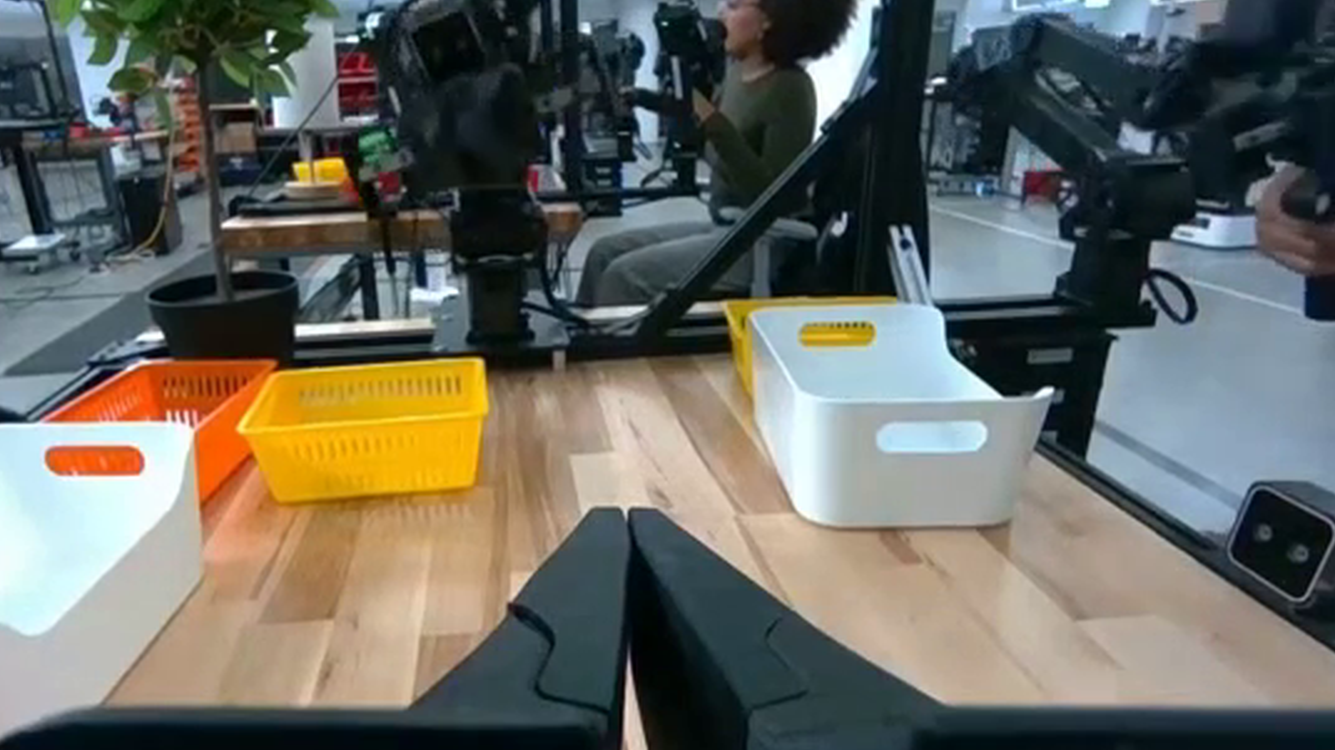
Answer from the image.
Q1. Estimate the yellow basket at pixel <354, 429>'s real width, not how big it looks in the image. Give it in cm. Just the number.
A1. 14.9

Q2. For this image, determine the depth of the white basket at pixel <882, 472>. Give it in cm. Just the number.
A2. 44.9

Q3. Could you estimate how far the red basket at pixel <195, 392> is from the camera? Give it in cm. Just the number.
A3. 64.0

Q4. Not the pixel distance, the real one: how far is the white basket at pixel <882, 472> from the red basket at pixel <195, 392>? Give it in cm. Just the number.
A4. 51.1

